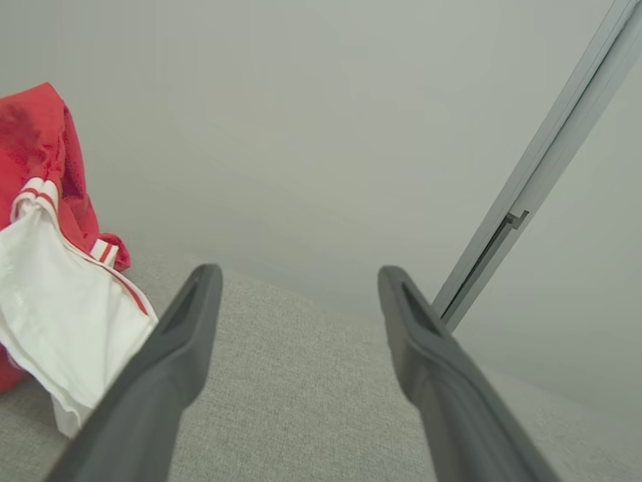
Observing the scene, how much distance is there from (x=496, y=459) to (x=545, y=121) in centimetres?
68.8

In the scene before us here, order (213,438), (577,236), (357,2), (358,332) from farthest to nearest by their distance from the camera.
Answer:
(577,236), (357,2), (358,332), (213,438)

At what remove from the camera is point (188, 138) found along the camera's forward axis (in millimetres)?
692

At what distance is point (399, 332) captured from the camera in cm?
8.9

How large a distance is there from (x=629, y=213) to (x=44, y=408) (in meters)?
0.799

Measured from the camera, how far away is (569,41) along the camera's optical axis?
0.593 meters

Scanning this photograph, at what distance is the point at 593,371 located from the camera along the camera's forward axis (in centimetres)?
78.2

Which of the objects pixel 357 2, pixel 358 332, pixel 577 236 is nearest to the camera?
pixel 358 332

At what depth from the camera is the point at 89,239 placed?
0.293 m

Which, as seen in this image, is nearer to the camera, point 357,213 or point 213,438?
point 213,438

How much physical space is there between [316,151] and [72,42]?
1.388 feet

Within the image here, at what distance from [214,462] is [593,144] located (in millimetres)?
680

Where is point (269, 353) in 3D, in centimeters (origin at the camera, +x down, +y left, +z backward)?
(9.4, 4.3, -34.5)

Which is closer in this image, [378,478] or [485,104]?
[378,478]

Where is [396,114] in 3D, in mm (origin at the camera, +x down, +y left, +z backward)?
(-193, -117, -651)

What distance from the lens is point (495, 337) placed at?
0.778 m

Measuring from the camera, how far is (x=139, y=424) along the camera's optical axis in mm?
65

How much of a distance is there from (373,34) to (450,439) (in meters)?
0.642

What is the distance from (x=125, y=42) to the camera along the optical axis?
0.645 meters

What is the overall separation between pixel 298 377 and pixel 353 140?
43.7 centimetres

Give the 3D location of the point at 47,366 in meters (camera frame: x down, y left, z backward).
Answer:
(0.063, 0.136, -0.202)

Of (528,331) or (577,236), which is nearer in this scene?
(577,236)

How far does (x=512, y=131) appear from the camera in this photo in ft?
2.111
